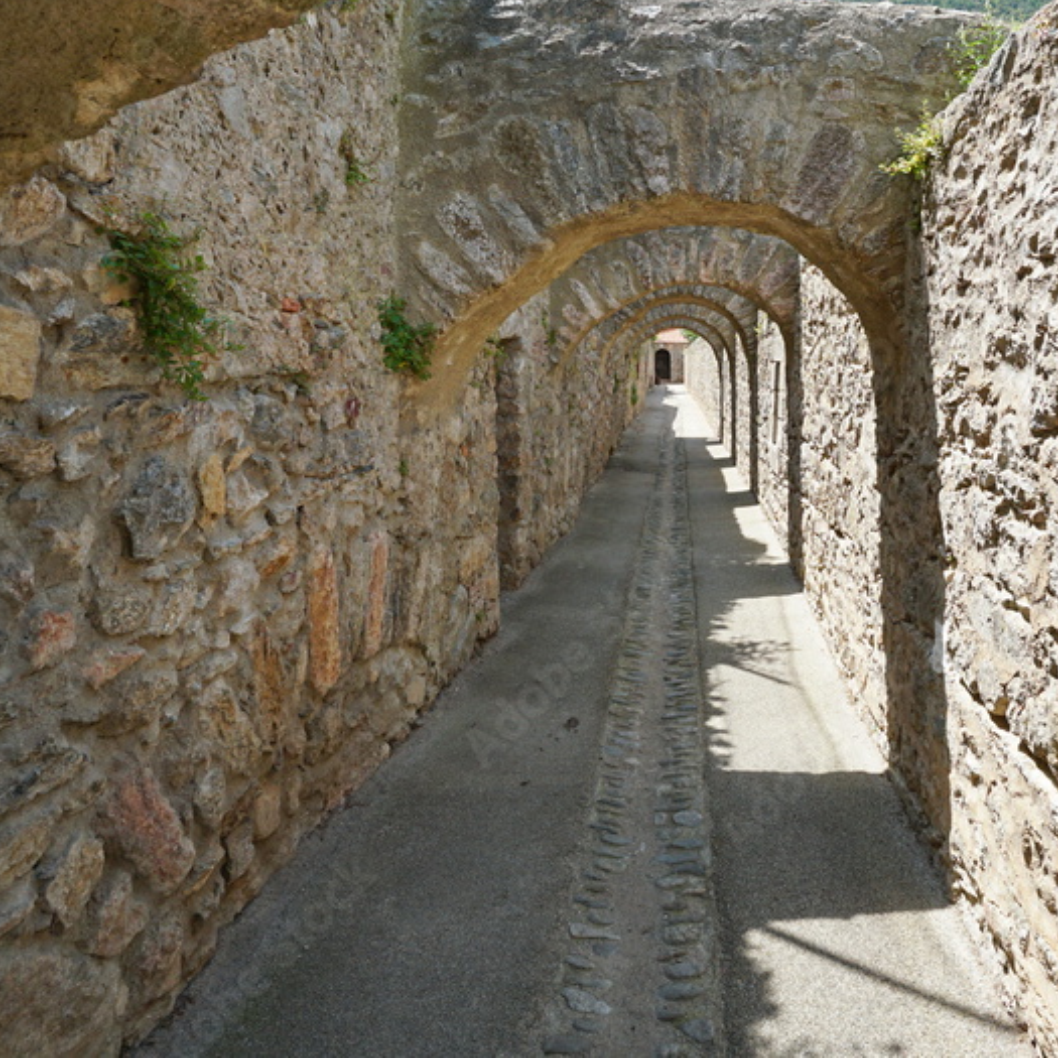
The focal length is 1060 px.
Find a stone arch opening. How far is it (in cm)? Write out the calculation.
Position in the image: (897, 426)
Endpoints: (649, 202), (946, 825)
Span in pixels = √((946 − 649)² + (825 − 202)²) = 690 px
Physical span ≈ 267.2 cm
Depth = focal length × physical span / span in pixels = 1060 × 267.2 / 690 = 410.5 cm
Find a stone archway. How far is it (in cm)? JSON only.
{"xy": [694, 156], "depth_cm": 413.7}
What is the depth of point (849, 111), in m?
4.134
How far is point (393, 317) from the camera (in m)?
4.319
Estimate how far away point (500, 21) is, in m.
4.353
